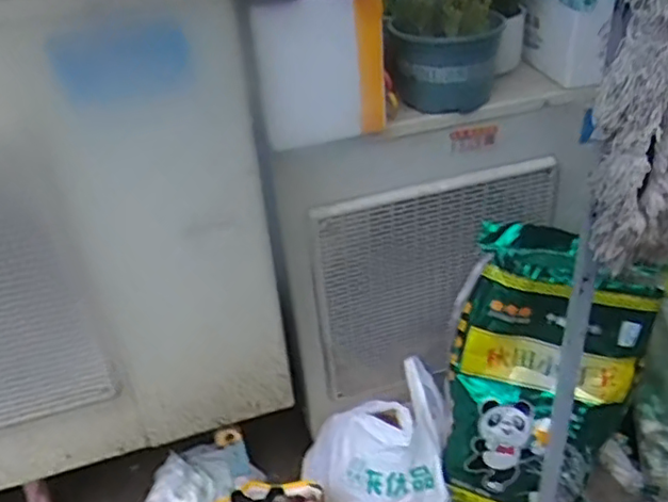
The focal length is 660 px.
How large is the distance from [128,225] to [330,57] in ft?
1.357

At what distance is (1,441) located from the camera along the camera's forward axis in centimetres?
118.1

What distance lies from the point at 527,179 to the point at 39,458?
1093 mm

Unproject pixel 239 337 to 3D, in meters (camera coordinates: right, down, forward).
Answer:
(-0.171, 0.157, 1.201)

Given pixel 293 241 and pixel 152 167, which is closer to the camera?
pixel 152 167

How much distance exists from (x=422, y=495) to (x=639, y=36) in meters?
0.946

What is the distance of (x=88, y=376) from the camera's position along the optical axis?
1152mm

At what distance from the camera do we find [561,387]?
50.54 inches

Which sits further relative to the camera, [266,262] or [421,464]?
[421,464]

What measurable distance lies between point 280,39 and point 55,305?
1.797 feet

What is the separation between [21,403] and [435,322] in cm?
83.0

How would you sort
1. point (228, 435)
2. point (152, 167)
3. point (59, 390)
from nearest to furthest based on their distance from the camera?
point (152, 167)
point (59, 390)
point (228, 435)

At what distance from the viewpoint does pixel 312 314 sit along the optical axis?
54.11 inches

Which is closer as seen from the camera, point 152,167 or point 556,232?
point 152,167

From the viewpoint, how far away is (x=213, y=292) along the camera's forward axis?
3.714 ft

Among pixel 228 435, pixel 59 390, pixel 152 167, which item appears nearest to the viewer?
pixel 152 167

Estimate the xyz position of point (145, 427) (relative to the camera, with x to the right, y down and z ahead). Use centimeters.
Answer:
(-35.3, 33.2, 124.6)

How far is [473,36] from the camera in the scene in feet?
4.053

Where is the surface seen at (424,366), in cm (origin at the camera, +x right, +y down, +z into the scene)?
(20.7, 26.3, 149.0)

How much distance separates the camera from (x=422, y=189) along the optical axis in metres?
1.293

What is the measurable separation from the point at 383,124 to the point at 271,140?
0.686ft

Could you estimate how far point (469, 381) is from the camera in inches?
52.64

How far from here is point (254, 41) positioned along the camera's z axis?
1.028m
